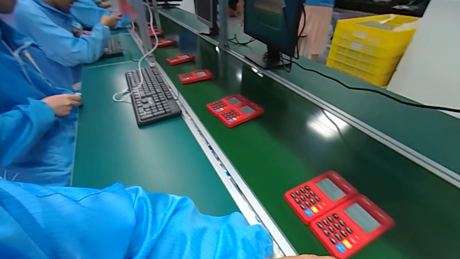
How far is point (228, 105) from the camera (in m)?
0.69
